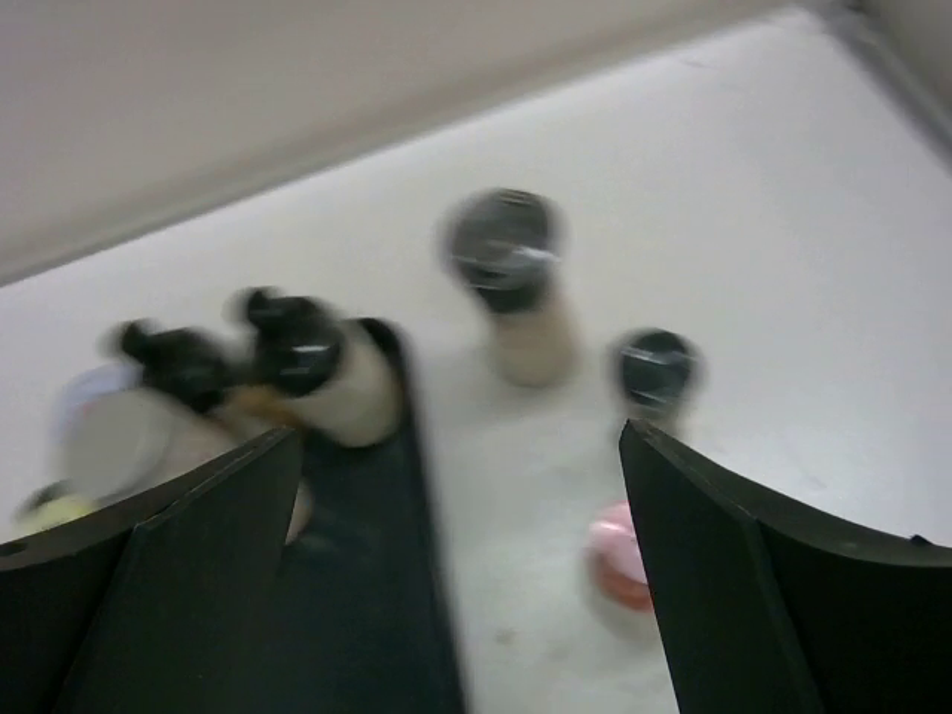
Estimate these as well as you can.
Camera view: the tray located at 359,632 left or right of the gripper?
left
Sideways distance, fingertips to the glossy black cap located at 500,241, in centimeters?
right: 1.8
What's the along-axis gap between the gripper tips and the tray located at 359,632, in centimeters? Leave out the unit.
2.4
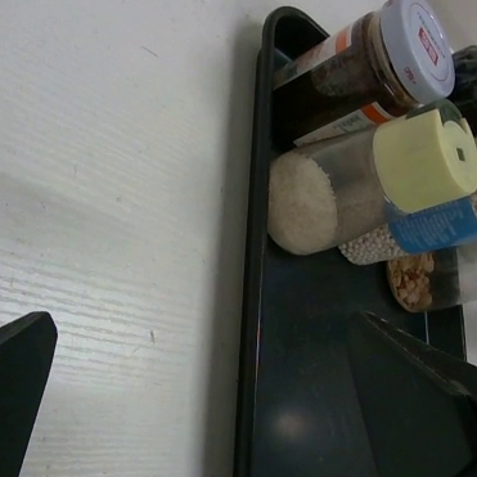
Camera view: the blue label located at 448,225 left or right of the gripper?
right
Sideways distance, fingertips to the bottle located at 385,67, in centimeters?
right: 9.5
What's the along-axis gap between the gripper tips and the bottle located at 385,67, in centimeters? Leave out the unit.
16.7
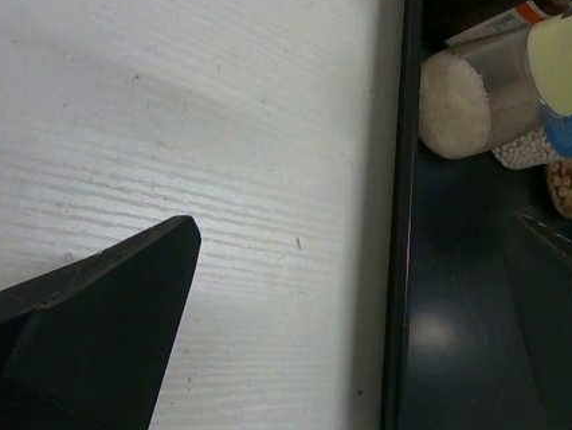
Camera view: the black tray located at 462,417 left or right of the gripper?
right
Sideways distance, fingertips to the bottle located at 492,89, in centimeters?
right: 6.8
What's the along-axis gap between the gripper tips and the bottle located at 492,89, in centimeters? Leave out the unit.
11.5
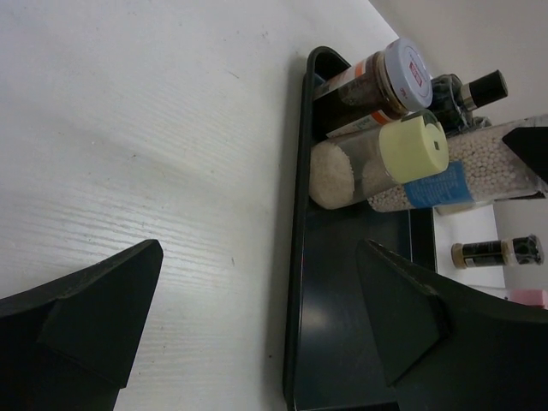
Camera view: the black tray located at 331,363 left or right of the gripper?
right
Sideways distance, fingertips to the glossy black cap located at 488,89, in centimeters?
right: 19.5
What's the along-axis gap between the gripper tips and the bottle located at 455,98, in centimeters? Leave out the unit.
18.1
